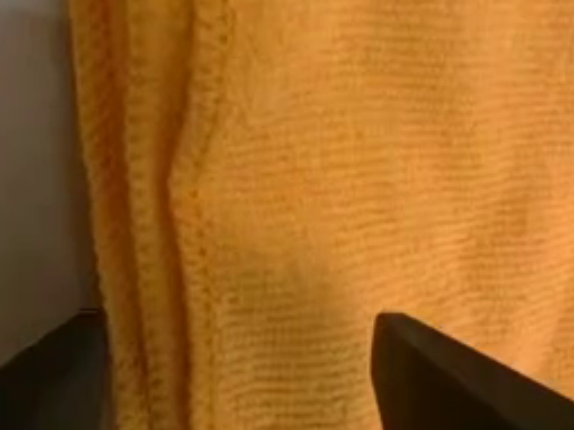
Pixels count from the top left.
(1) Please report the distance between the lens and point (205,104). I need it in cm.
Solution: 9.9 centimeters
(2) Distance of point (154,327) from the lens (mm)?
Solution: 104 millimeters
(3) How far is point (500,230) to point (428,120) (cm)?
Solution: 2.8 centimeters
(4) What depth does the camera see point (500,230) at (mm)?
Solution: 140 millimeters
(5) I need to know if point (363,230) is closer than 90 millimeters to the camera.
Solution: no
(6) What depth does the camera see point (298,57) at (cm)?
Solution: 10.7 centimeters
